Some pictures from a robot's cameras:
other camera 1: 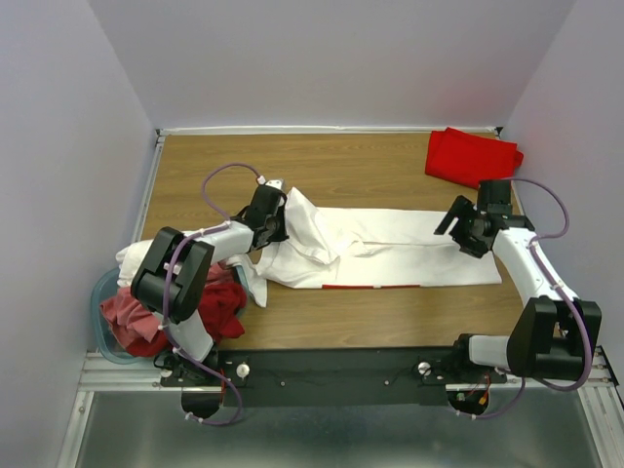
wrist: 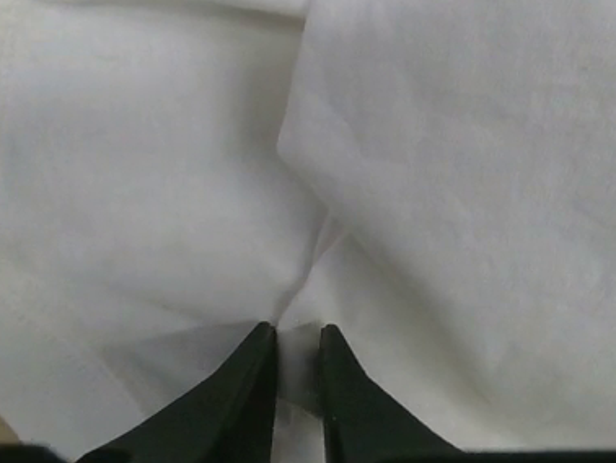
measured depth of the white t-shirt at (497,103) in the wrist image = 114 mm.
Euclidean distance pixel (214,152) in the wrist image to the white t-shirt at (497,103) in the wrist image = 65 mm.
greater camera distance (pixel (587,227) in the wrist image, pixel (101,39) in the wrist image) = Pixel (101,39) in the wrist image.
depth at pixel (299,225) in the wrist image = 151 mm.
